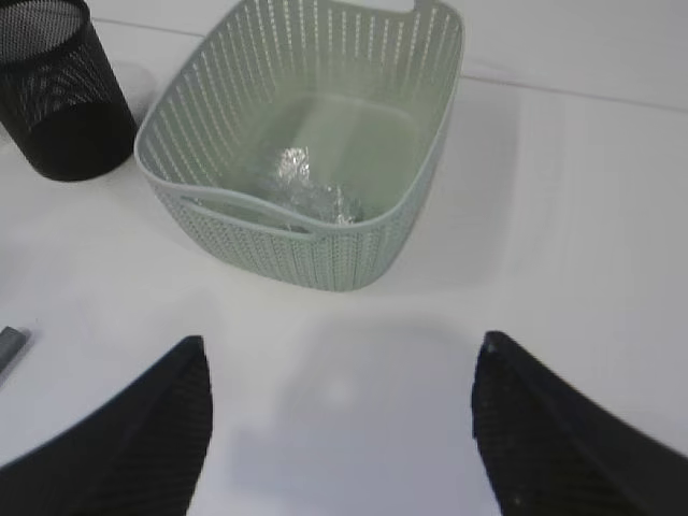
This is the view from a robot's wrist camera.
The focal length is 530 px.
Along the approach vector, what's the offset from the TCP to the plastic sheet at column 306, row 188 (m)?
Looks like 0.202 meters.
what's the side-to-side gap from the fingers to the plastic sheet at column 306, row 188
Give it in m.
Roughly 0.017 meters left.
